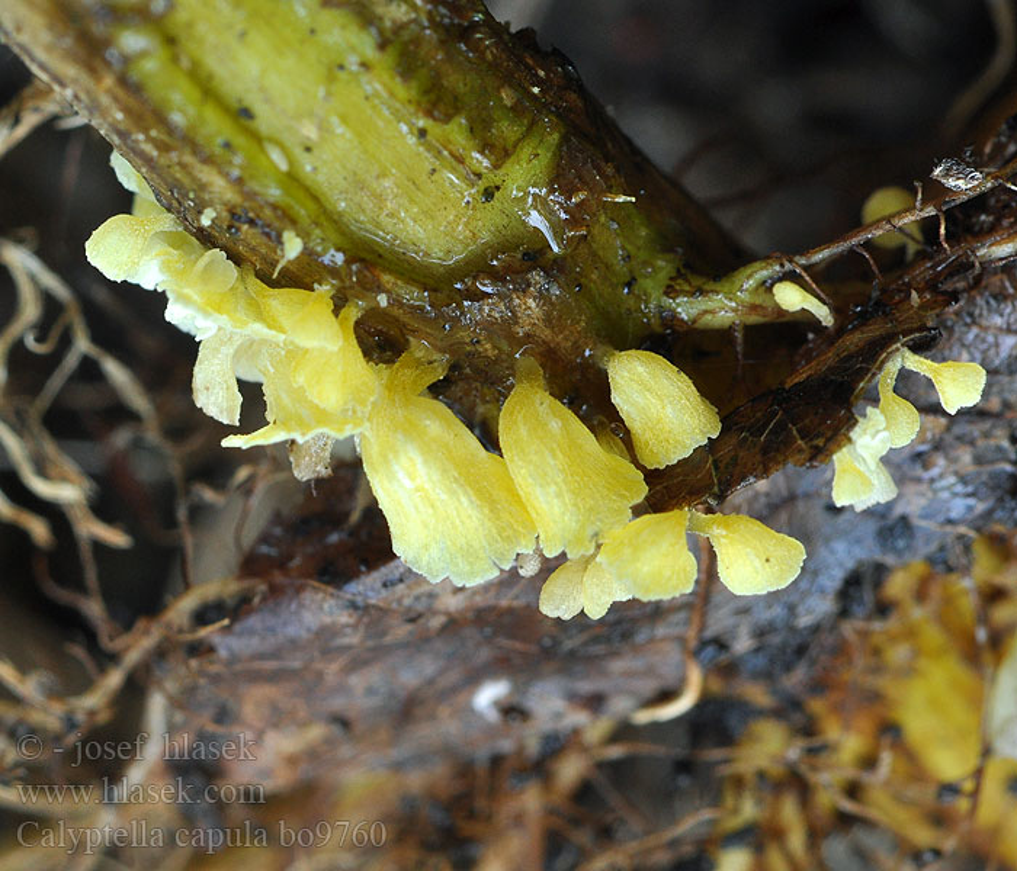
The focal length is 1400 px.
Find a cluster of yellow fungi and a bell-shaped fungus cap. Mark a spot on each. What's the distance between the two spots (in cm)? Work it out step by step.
Cluster of yellow fungi: at (442, 453), depth ≈ 4.4 cm
Bell-shaped fungus cap: at (439, 484), depth ≈ 4.4 cm
Gap across the image ≈ 0.1 cm
Depth gap = 4.4 - 4.4 = 0.0 cm
Total distance = √(gap across the image² + depth gap²) = √(0.1² + 0.0²) = 0.1 cm
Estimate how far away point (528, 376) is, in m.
0.046
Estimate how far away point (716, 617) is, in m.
0.057
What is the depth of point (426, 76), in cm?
4.2
